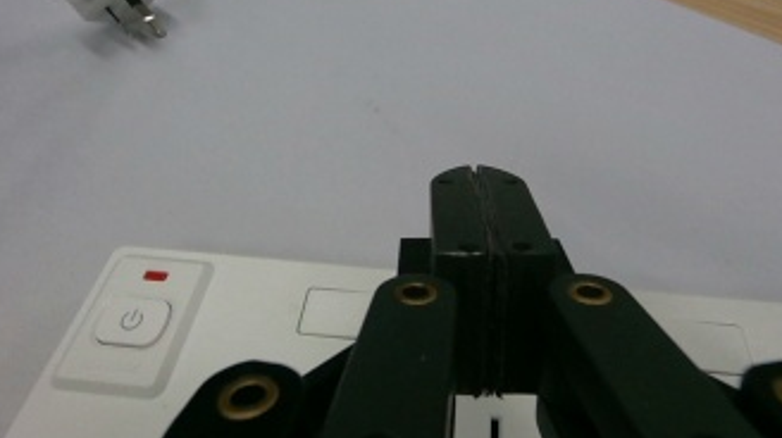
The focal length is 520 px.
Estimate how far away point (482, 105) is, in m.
0.232
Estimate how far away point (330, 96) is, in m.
0.235
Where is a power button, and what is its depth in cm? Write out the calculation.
Position in the image: (137, 317)
Edge pixels: (98, 322), (168, 322)
Size in pixels = 168 − 98 = 70 px
True size ≈ 1.8 cm
Distance from the camera = focal length × true size ÷ size in pixels = 520 × 1.8 ÷ 70 = 13.4 cm
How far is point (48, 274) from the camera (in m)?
0.174
